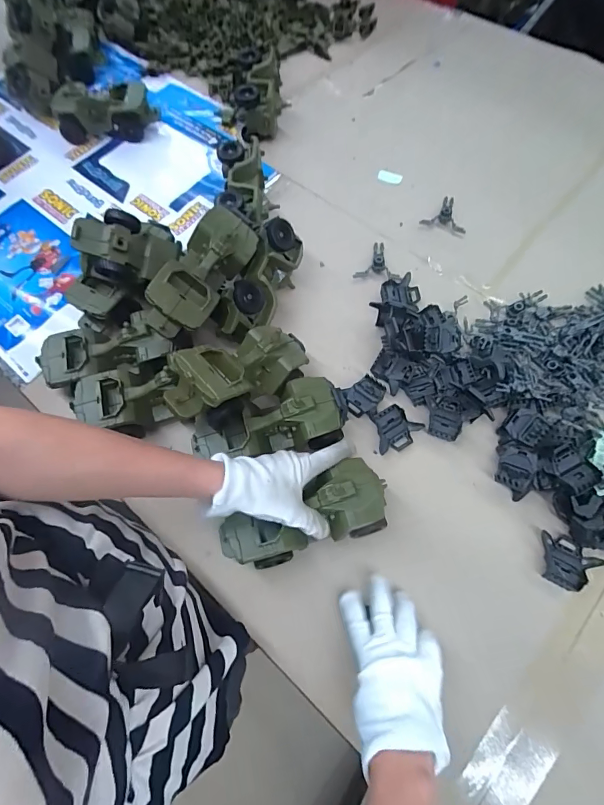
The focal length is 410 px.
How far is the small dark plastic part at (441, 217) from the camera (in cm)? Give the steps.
Edges: (419, 221), (465, 233)
True span ≈ 7.9 cm
Span in the image = √((465 - 419)² + (233 - 221)²) = 48 px
Depth = focal length · true span / span in the image = 410 · 7.9 / 48 = 67.5 cm
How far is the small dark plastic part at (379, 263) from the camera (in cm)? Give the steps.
Edges: (352, 276), (400, 277)
True span ≈ 7.6 cm
Span in the image = √((400 - 352)² + (277 - 276)²) = 48 px
Depth = focal length · true span / span in the image = 410 · 7.6 / 48 = 64.9 cm
